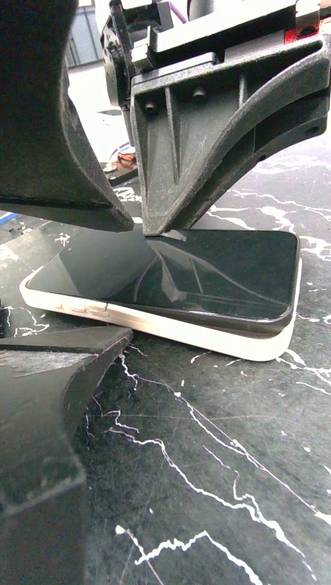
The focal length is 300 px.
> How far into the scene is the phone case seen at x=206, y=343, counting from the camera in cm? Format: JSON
{"answer_cm": 12.8}
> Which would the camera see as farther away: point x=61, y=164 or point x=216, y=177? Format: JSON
{"answer": "point x=216, y=177"}
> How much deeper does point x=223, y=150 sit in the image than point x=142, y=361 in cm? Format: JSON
{"answer_cm": 2.1}
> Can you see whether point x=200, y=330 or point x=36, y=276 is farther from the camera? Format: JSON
{"answer": "point x=36, y=276"}
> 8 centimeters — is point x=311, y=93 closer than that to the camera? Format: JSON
{"answer": false}
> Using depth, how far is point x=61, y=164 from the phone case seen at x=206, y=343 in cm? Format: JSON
{"answer_cm": 8.9}
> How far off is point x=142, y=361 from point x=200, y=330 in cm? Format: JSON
{"answer_cm": 3.1}
